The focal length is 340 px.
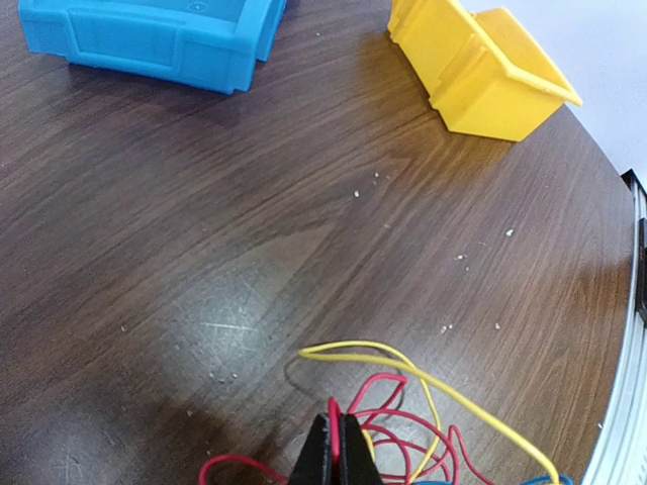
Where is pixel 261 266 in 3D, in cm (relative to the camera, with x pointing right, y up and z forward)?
(-3.3, -0.6, 15.6)

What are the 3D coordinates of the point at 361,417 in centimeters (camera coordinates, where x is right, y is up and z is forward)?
(1.3, -7.5, 14.3)

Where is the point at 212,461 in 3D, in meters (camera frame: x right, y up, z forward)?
(-0.049, -0.085, 0.116)

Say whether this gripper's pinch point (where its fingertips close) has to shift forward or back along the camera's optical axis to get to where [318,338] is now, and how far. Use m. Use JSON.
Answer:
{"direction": "forward", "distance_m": 0.059}

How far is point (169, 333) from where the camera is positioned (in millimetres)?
130

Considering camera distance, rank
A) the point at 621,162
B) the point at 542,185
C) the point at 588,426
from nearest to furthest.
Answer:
1. the point at 588,426
2. the point at 542,185
3. the point at 621,162

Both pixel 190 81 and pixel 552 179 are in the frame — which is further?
pixel 552 179

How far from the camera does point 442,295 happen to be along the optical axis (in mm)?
186

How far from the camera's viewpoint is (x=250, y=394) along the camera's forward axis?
133mm

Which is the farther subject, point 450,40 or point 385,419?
point 450,40

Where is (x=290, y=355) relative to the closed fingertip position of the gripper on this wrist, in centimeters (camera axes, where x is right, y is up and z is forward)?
(-1.9, 0.8, 5.2)

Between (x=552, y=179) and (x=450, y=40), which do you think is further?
(x=552, y=179)

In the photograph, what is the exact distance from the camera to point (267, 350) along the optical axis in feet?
0.47

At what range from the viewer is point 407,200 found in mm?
203

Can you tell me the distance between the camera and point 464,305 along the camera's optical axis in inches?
7.41

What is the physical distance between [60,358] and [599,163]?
0.59 metres

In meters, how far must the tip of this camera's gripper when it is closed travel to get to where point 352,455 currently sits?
0.03

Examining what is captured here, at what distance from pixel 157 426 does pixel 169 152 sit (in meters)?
0.13

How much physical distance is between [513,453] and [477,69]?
25.2cm

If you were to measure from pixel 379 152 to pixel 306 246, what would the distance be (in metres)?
0.09

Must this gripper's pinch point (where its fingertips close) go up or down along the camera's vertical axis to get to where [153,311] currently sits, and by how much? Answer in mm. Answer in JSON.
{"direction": "up", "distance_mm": 28}

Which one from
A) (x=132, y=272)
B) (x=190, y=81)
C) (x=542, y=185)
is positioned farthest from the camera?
(x=542, y=185)

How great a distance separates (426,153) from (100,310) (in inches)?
8.61

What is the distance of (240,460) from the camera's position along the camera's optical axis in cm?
12.0

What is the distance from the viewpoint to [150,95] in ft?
0.56

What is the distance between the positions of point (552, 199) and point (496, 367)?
187 millimetres

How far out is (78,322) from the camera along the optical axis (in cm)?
11.7
